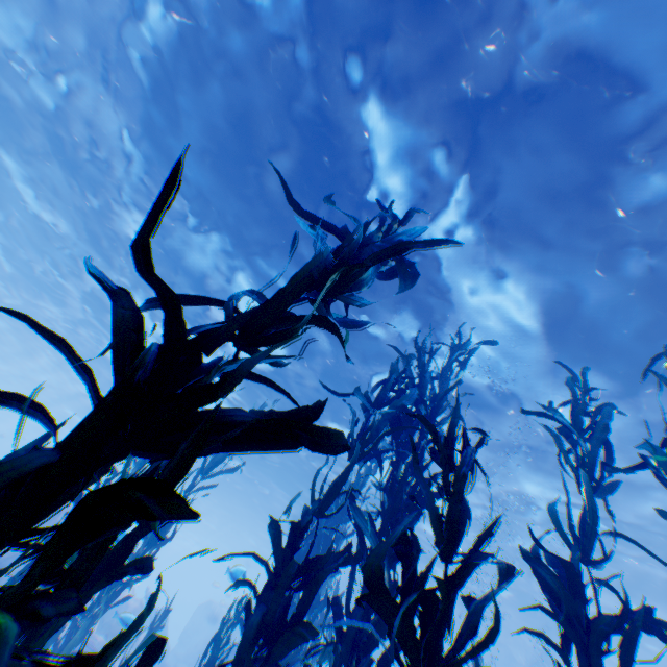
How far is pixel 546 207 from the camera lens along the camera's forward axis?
7.58 meters

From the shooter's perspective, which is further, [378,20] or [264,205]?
[264,205]

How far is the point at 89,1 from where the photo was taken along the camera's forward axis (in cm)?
900

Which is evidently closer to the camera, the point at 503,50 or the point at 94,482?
the point at 94,482

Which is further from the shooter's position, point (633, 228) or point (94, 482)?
point (633, 228)

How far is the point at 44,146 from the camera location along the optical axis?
13086mm

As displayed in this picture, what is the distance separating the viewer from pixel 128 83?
9984mm

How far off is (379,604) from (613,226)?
351 inches

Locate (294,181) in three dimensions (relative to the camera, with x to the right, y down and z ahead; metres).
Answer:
(-1.14, -4.41, 9.70)

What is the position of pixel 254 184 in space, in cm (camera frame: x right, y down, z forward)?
(-243, -459, 1030)

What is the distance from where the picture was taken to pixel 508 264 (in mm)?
8648

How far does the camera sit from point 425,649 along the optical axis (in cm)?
171

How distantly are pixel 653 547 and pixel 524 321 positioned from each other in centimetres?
1129

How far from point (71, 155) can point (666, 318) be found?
19699 mm

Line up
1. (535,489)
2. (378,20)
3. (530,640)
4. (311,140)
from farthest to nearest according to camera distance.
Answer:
(530,640) → (535,489) → (311,140) → (378,20)

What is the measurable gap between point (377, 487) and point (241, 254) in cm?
1026

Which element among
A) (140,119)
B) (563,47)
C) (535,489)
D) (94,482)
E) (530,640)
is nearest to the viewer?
(94,482)

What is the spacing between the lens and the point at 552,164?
7.07 m

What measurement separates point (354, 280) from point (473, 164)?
718 cm

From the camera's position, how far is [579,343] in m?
9.12

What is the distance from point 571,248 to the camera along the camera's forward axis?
25.8ft

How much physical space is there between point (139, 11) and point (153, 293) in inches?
413

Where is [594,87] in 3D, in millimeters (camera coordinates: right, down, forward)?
(4825, -4556, 6164)
